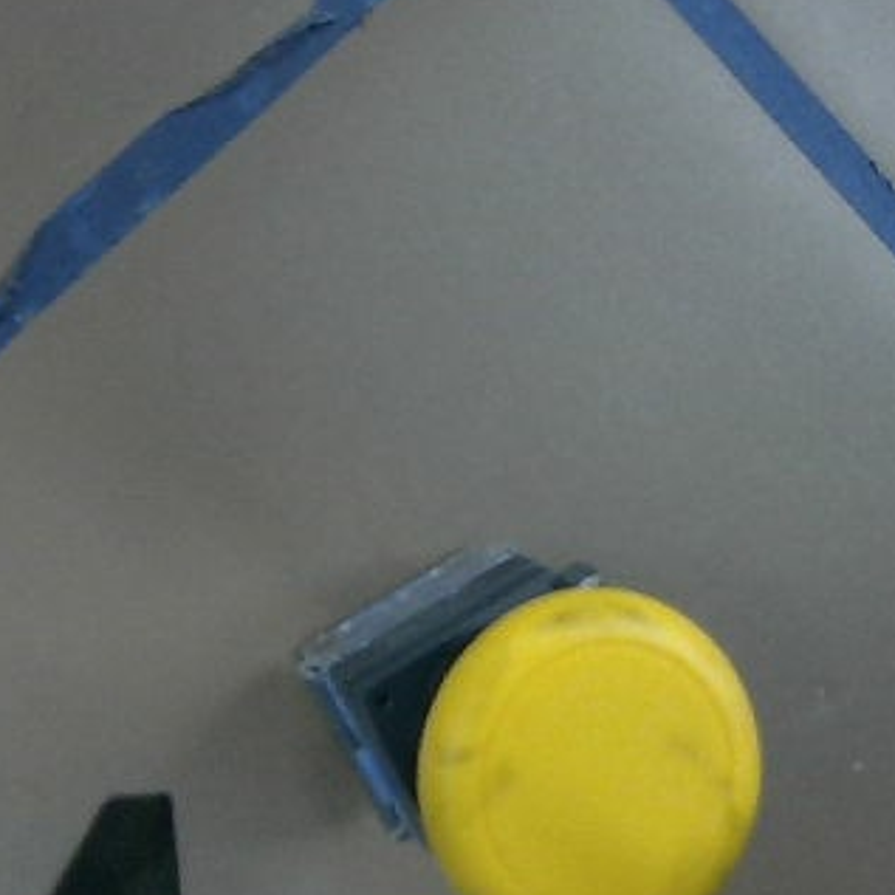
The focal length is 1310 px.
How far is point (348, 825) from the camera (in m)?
0.205
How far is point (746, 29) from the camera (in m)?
0.234
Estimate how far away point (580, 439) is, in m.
0.220
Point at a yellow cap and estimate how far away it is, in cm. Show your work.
Location: (591, 760)
Edges: (437, 695), (740, 846)
Span in the image = √((740 − 437)² + (846 − 695)²) = 339 px
Real span ≈ 4.4 cm
Depth = focal length × real span ÷ span in the image = 1310 × 4.4 ÷ 339 = 17.0 cm
